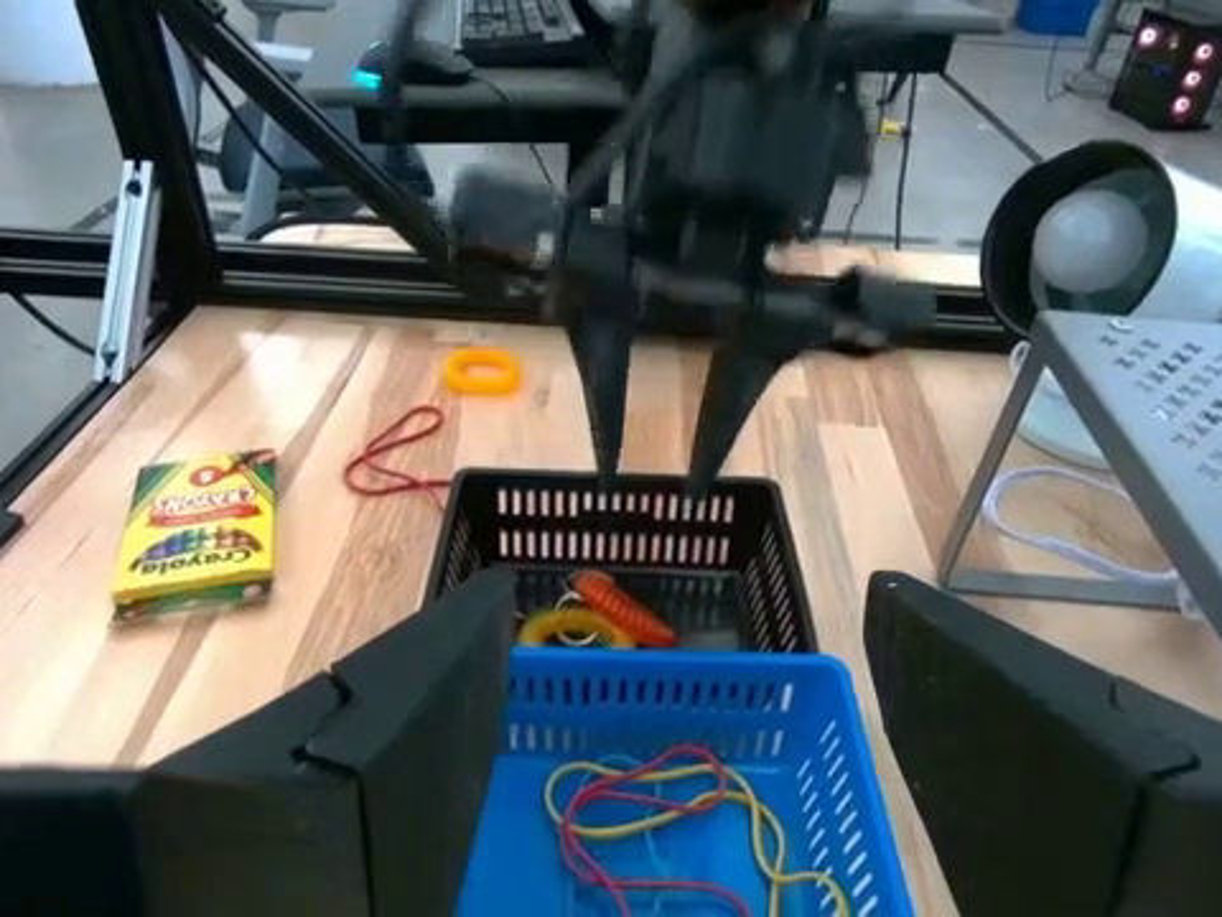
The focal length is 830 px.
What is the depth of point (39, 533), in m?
0.425
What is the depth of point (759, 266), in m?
0.302
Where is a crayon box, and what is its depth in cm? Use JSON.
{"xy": [199, 523], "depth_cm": 42.1}
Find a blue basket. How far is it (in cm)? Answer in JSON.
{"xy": [602, 701], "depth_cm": 32.1}
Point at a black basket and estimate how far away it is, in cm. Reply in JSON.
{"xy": [698, 556], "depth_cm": 41.6}
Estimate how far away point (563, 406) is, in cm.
53.8
